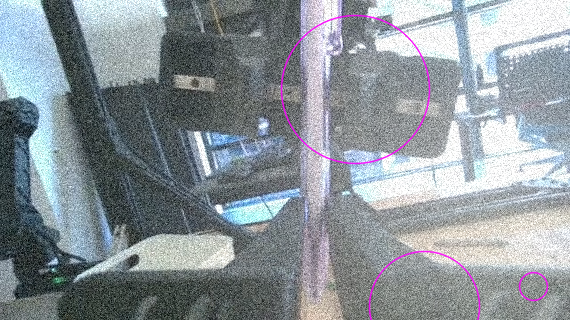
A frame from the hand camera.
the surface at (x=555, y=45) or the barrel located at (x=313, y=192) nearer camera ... The barrel located at (x=313, y=192).
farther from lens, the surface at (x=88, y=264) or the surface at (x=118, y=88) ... The surface at (x=118, y=88).
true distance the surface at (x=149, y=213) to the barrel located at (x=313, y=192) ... 20.9 in.
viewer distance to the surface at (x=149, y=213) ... 21.5 in.
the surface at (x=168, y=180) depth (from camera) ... 20.3 in.
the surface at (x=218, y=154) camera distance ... 142.3 in.
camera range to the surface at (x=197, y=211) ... 19.5 in.
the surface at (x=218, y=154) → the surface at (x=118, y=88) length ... 50.7 in.
